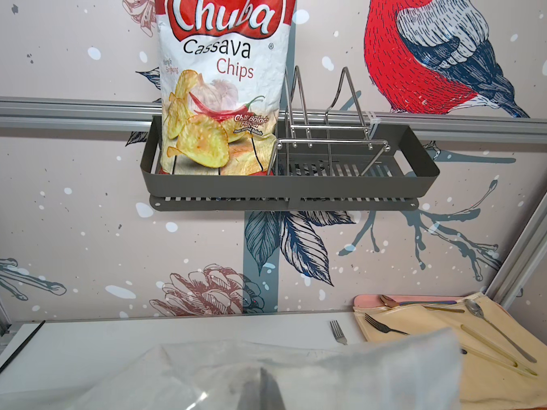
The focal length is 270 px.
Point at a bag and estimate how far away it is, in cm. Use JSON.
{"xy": [222, 39], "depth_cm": 29.5}
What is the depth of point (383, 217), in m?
0.611
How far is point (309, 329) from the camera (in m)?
0.621
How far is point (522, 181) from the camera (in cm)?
59.3
